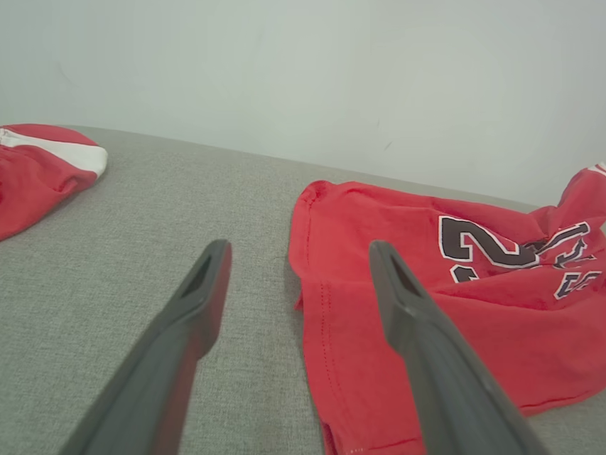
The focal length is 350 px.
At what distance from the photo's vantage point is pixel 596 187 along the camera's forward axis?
34.3cm

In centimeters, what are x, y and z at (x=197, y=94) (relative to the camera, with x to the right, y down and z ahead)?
(-18.5, -23.4, 60.1)

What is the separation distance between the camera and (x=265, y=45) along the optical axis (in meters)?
0.574

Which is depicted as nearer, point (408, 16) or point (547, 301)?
point (547, 301)

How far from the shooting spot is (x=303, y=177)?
1.381 ft

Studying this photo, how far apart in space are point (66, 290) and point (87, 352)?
0.051 meters

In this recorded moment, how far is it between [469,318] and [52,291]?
10.82 inches

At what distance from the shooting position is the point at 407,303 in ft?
0.269

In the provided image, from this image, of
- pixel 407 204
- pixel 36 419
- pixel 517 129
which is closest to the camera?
pixel 36 419

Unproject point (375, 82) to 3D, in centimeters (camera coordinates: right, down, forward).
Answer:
(12.7, -25.4, 61.5)

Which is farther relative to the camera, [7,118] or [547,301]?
[7,118]

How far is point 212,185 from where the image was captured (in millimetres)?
355

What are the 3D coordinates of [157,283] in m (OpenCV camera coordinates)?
(-0.101, 0.038, 0.232)

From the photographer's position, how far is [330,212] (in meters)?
0.333

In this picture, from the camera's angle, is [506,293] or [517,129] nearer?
[506,293]

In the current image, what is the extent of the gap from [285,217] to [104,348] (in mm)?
187

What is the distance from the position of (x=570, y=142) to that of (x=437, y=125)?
283 millimetres

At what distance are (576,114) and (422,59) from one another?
1.097ft

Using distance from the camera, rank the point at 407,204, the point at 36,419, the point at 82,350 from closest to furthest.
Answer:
the point at 36,419 → the point at 82,350 → the point at 407,204

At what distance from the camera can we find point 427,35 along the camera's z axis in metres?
0.585

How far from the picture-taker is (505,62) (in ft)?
2.017

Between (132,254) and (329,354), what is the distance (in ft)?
0.522

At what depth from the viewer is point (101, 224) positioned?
0.881 ft
